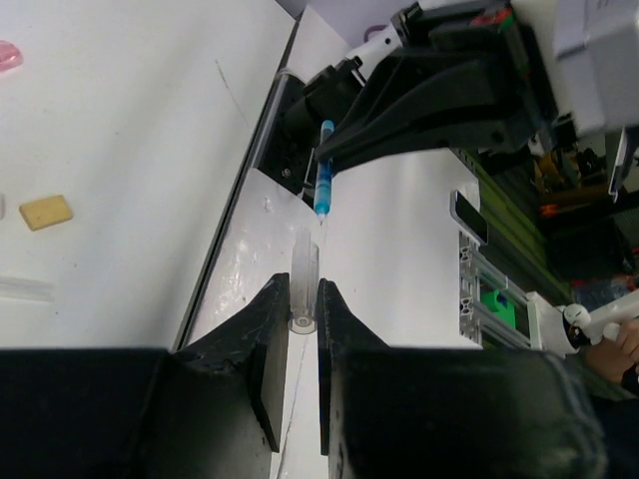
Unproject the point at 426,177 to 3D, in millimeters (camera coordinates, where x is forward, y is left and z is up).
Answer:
(839, -230, 141)

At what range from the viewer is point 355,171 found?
0.67 meters

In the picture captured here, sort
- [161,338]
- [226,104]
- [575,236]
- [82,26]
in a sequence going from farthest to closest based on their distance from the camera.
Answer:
[575,236]
[226,104]
[82,26]
[161,338]

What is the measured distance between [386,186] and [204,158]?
0.36 m

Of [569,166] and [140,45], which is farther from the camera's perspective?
[569,166]

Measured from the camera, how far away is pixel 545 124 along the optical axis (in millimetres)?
193

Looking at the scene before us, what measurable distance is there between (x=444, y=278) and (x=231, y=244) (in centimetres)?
47.1

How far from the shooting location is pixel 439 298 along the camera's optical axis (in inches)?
28.91

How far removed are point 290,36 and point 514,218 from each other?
3296 millimetres

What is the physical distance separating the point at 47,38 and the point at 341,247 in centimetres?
42.4

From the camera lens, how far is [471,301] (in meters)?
0.79

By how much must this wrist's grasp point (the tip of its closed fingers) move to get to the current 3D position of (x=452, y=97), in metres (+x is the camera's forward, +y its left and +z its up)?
(0.042, -0.072, 0.088)

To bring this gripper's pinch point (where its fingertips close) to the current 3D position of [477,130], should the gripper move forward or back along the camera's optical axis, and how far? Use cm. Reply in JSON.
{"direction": "forward", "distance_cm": 4.9}

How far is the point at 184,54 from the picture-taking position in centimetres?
49.3

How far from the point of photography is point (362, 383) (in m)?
0.04

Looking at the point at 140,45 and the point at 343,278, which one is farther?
the point at 343,278

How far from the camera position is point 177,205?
1.404ft

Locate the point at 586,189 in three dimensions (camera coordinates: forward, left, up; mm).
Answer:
(3736, -2572, 520)

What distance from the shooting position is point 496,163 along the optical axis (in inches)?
135.33

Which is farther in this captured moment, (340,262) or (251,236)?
(340,262)

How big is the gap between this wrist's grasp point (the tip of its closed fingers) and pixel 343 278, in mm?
430

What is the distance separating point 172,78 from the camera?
47.1 centimetres

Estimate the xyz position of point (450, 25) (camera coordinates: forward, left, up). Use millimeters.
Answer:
(191, -65, 107)

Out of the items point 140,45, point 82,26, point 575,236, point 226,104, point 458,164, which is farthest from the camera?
point 575,236

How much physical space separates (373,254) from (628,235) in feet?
13.12

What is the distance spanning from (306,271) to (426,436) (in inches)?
4.77

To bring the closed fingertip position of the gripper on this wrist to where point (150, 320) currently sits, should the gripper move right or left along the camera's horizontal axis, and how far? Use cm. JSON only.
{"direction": "left", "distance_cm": 15.6}
